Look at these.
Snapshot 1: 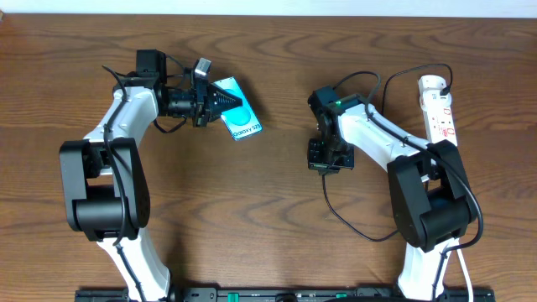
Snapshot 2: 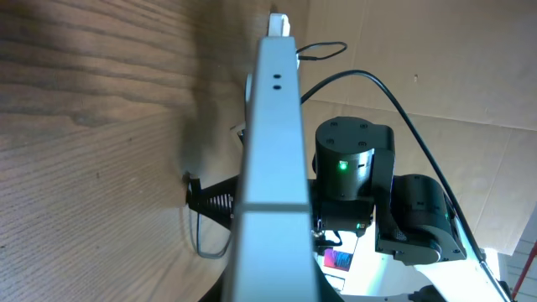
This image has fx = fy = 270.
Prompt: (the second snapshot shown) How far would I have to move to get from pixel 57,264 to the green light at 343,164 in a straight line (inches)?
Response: 8.6 inches

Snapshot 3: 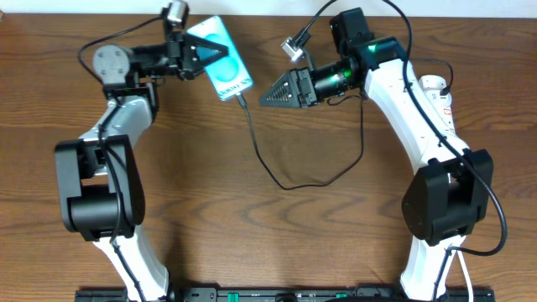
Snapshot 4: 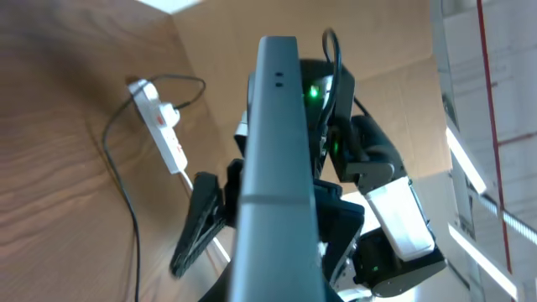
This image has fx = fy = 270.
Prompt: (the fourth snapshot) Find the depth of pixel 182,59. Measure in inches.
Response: 35.5 inches

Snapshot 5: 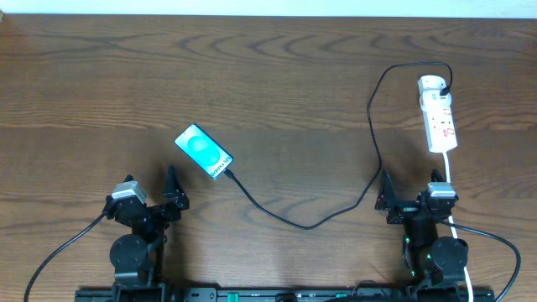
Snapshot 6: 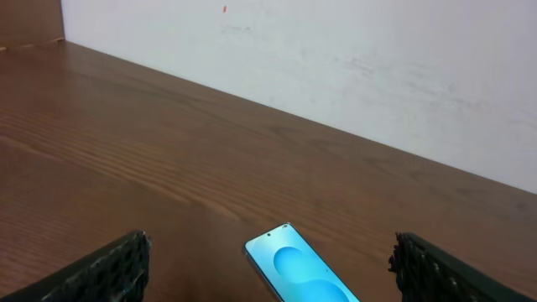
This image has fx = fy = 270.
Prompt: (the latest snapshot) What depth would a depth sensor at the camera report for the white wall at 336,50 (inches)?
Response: 21.3 inches

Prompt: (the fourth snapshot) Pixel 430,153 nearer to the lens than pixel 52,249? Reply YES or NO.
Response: NO

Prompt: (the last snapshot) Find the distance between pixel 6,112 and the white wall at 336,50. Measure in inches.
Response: 21.2 inches

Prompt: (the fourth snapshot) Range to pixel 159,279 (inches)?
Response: 18.4 inches

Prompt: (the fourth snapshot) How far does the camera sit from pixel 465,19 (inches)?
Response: 112.9 inches

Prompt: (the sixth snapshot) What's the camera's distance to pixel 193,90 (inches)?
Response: 22.6 inches

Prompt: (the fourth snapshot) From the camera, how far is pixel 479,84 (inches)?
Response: 119.7 inches

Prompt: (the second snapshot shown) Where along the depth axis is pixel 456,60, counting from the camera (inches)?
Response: 31.9 inches

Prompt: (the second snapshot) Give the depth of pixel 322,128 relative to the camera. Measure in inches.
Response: 10.0 inches

